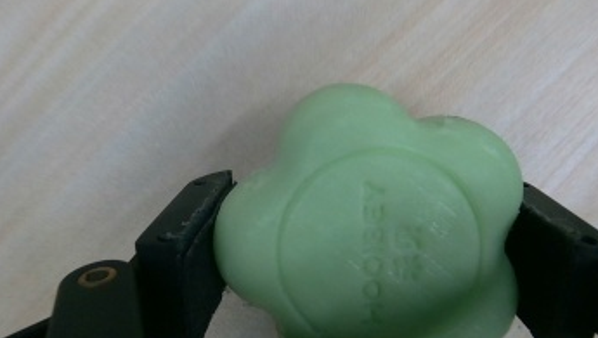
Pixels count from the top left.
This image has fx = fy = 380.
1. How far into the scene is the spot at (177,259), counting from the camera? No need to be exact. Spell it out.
three inches
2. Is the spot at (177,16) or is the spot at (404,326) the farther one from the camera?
the spot at (177,16)
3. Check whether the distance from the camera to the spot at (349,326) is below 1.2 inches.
no
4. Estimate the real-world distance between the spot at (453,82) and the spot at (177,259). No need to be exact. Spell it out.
four inches
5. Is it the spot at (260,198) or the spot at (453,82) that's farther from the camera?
the spot at (453,82)
